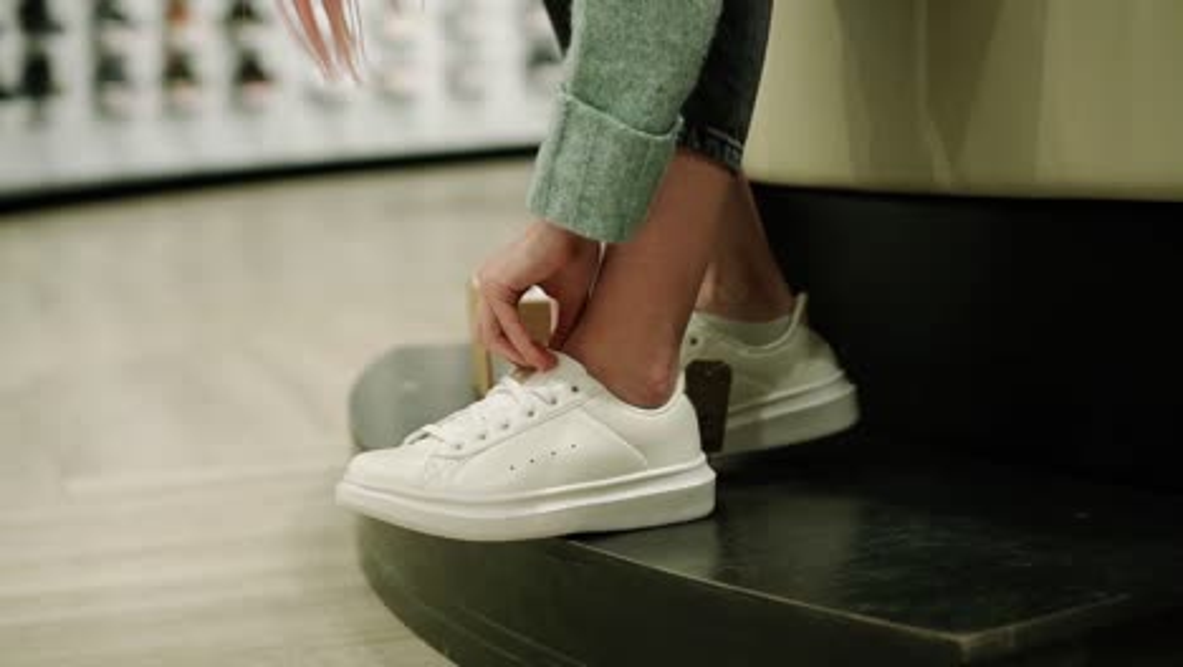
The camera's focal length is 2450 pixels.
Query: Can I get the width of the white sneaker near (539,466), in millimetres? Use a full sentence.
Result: Measured across, the white sneaker near (539,466) comes to 118 millimetres.
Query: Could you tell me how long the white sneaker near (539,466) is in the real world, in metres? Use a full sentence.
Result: Physically, the white sneaker near (539,466) is about 0.266 metres in length.
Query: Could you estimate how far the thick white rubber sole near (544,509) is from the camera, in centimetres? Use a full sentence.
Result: From the lens, the thick white rubber sole near (544,509) is about 176.9 centimetres away.
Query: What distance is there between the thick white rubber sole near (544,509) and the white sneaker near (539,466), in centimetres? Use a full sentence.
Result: In the real scene, the thick white rubber sole near (544,509) and the white sneaker near (539,466) are separated by 3.1 centimetres, point to point.
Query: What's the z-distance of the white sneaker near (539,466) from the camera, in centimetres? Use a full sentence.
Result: The z-distance from the camera to the white sneaker near (539,466) is 177.1 centimetres.
